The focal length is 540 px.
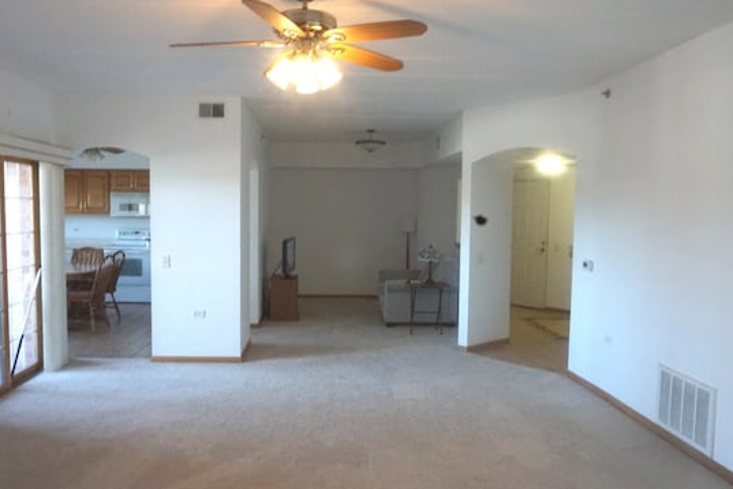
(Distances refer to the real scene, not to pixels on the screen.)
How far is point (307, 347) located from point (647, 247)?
3.65 m

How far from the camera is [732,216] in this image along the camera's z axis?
3387 millimetres

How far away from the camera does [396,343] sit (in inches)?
256

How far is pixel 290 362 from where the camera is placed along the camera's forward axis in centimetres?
562

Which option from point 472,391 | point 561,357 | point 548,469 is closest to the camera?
point 548,469

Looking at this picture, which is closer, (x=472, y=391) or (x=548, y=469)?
(x=548, y=469)

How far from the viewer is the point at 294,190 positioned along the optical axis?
1006cm

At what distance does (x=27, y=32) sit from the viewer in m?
3.49

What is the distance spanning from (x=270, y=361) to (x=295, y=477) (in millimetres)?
2510

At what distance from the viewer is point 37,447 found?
3.51 m

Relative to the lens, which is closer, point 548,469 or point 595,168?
point 548,469

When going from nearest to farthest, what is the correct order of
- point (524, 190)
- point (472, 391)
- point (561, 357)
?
point (472, 391) < point (561, 357) < point (524, 190)

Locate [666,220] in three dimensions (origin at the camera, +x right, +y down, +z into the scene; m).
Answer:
(2.15, -0.17, 4.01)

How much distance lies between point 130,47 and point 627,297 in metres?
4.24

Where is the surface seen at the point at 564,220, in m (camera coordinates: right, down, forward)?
(3.15, -0.38, 8.85)

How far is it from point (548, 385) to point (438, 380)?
3.26 ft

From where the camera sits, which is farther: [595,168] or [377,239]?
[377,239]

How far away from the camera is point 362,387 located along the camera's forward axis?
4886mm

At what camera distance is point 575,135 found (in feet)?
17.1

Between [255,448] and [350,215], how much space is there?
6.85 m

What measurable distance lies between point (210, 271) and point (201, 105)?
1682 mm

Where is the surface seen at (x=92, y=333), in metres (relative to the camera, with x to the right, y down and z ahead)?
(-3.47, 1.13, 6.69)

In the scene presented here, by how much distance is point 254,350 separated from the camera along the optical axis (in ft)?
19.9
